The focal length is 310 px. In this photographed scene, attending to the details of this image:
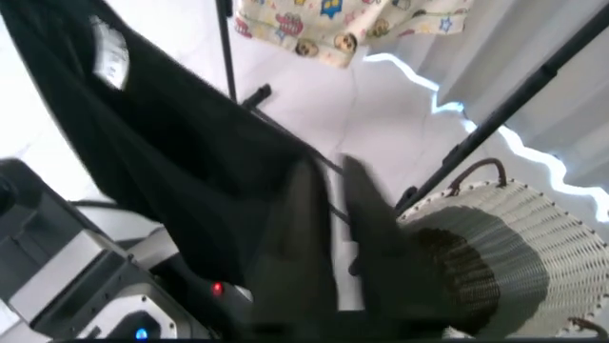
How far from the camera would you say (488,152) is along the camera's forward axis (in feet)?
4.063

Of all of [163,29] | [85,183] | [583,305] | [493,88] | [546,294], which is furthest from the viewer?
[163,29]

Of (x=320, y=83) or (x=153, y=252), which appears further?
(x=320, y=83)

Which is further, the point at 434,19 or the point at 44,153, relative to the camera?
the point at 44,153

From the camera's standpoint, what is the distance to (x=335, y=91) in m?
1.329

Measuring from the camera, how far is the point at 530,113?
1.203 meters

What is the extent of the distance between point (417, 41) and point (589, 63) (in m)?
0.604

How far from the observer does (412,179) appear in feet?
3.791

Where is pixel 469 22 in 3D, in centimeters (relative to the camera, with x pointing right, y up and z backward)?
(62.3, 55.9, -113.7)

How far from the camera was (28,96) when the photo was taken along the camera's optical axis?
1.162m

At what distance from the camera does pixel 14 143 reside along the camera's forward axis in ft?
3.512

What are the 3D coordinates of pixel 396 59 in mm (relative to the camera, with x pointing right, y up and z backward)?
(440, 530, -1444)

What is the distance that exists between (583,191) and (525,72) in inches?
20.59

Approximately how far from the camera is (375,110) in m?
1.298

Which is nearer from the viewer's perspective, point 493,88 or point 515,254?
point 515,254

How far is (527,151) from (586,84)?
317 mm

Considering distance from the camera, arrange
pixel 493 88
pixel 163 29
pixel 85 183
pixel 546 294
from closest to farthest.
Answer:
pixel 546 294 < pixel 85 183 < pixel 493 88 < pixel 163 29

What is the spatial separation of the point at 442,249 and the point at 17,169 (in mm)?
1055

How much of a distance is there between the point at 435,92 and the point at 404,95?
147mm

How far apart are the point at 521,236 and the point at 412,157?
49.7cm

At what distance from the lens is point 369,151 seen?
1199mm

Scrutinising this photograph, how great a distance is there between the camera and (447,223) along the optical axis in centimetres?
87.7

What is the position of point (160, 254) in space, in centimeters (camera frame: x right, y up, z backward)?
(-34.3, -19.9, -73.7)
